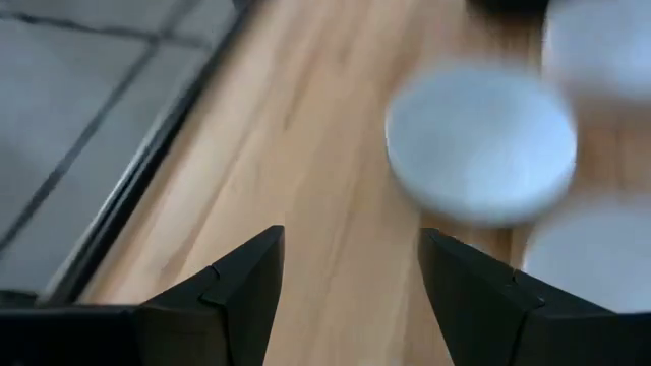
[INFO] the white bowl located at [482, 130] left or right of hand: right
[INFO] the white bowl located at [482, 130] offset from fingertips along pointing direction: 23.8cm
